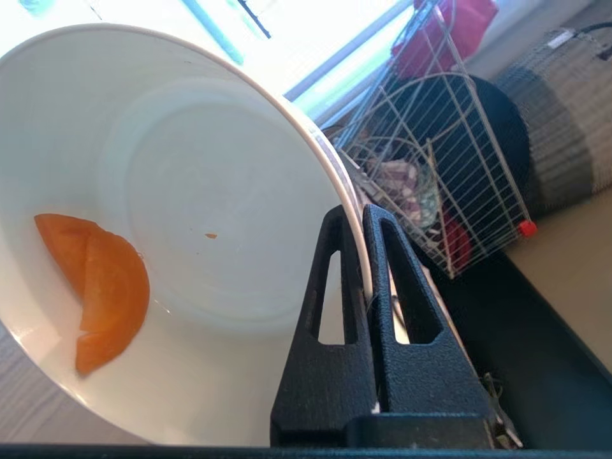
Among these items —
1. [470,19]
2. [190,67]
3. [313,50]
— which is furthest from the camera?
[313,50]

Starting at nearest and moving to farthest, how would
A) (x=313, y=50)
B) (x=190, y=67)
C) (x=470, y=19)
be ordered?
(x=190, y=67), (x=470, y=19), (x=313, y=50)

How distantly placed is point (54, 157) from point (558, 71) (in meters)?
0.995

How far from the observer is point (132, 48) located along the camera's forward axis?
4.39 inches

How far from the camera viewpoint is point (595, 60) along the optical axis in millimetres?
816

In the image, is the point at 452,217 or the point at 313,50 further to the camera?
the point at 313,50

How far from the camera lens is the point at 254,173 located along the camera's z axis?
0.150 m

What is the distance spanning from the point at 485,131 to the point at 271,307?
2.592ft

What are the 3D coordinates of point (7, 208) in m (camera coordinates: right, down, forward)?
(-0.094, -0.007, 0.135)

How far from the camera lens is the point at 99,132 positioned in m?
0.141

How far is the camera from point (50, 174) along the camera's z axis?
140 millimetres

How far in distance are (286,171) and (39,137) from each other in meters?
0.076

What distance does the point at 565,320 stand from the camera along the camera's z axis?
759mm

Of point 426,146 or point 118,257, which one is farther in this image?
point 426,146

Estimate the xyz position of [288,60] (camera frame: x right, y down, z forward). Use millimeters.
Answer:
(-54, -541, 1331)

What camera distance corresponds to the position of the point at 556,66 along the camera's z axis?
2.799ft

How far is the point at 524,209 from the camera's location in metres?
0.869

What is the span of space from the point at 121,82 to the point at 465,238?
896 mm

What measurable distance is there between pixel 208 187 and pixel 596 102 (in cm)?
94.2

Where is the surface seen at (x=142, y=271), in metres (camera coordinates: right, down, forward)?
(-0.066, 0.017, 0.169)

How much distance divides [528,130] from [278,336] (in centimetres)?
88.1

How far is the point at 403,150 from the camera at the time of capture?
0.874m
